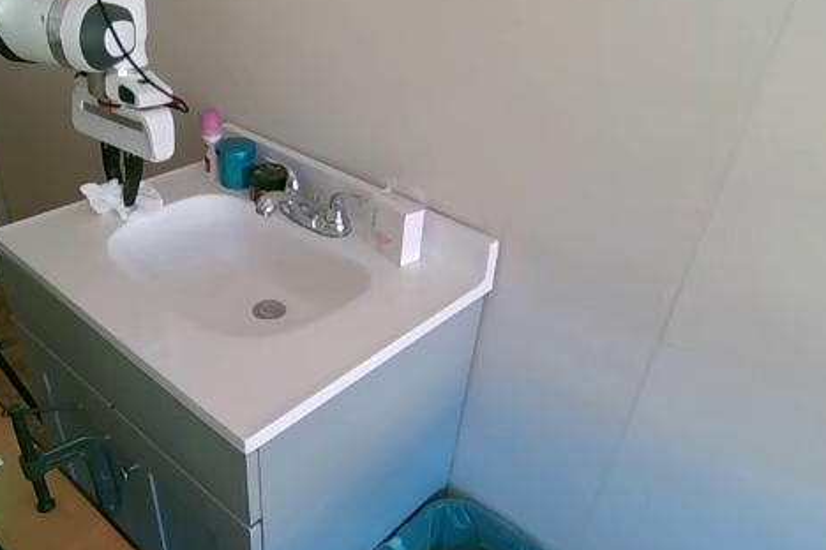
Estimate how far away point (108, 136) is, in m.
1.058
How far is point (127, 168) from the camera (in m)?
1.068
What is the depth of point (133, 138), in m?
1.024
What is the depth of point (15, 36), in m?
0.887
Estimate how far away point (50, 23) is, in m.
0.868
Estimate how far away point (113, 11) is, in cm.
89.3
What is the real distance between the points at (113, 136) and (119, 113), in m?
0.039
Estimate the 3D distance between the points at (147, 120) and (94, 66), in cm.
10.7
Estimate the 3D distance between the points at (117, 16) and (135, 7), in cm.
7.0
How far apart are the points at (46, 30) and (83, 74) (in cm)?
19.1
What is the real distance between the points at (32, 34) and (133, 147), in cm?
20.3
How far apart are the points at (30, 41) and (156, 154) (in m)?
0.212
